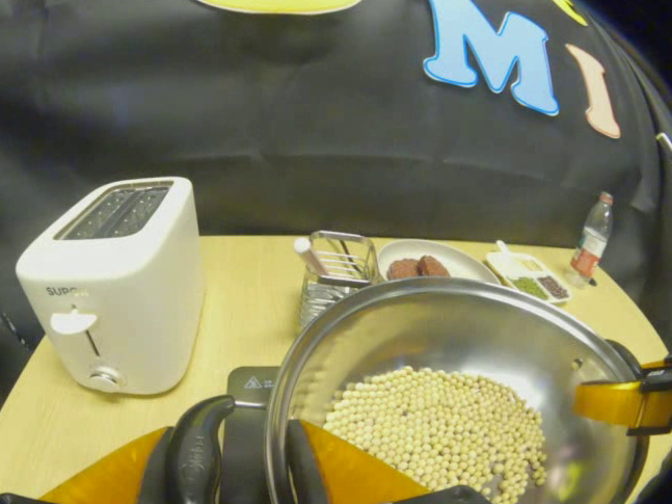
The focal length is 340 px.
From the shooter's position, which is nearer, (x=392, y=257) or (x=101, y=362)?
(x=101, y=362)

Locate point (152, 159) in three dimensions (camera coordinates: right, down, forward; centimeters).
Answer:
(-29.0, -18.4, 46.9)

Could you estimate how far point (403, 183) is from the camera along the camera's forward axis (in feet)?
1.988

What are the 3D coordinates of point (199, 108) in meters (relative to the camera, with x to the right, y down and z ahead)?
(-0.195, -0.268, 0.455)

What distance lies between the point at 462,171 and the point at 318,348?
575 millimetres

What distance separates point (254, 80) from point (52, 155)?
1.256ft

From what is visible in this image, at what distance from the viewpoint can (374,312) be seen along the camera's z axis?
0.225 m

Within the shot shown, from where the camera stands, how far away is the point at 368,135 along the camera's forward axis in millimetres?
548

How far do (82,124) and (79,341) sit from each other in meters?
0.442

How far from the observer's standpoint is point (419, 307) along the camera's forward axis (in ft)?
0.802

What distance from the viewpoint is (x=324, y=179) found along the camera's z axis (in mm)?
568

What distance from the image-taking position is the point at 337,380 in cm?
20.3

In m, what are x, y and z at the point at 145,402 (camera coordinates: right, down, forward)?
(-0.179, 0.172, 0.257)

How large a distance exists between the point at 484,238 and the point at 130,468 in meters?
0.786

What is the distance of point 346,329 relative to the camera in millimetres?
209

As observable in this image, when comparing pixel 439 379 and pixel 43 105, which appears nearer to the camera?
pixel 439 379

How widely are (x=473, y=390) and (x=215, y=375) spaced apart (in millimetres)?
254

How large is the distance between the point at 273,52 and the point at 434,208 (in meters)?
0.433

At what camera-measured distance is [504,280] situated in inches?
21.90

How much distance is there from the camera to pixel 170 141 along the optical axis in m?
0.465

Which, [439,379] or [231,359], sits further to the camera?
[231,359]
